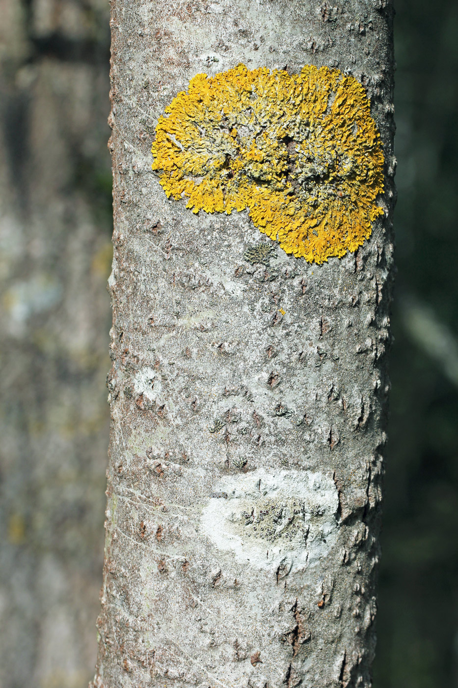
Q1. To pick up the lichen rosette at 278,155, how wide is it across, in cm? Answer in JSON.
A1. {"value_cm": 7.6}

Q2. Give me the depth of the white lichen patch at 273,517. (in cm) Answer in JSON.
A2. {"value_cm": 27.4}

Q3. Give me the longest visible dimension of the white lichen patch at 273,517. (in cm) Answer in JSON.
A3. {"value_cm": 4.5}

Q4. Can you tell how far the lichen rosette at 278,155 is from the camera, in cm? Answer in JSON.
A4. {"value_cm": 26.7}

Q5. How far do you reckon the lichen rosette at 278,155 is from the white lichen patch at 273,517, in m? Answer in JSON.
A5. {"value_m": 0.120}

